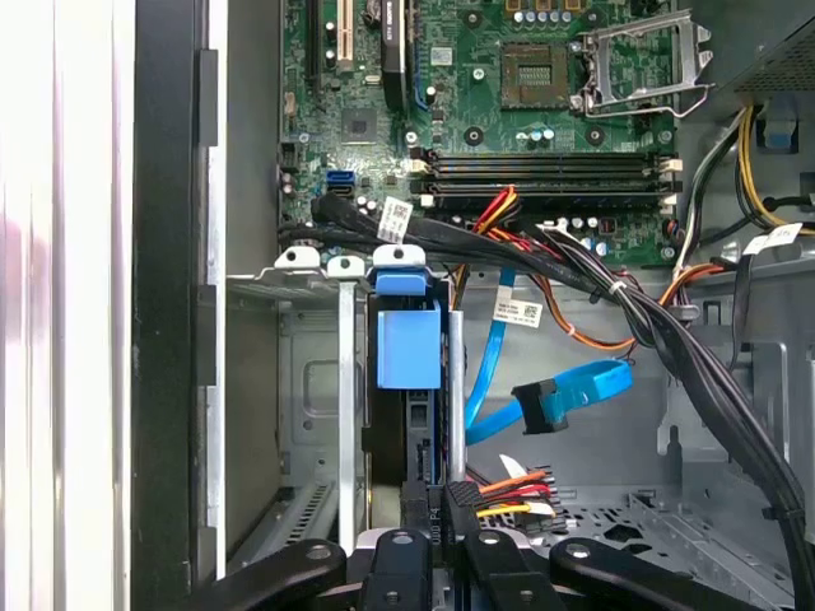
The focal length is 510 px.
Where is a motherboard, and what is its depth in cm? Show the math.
Position in the image: (434, 105)
Endpoints: (282, 133), (674, 133)
Span in the image = 674 − 282 = 392 px
True span ≈ 24.3 cm
Depth = focal length × true span / span in the image = 510 × 24.3 / 392 = 31.6 cm
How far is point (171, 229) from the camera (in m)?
0.155
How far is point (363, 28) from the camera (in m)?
0.315
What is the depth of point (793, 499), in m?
0.188
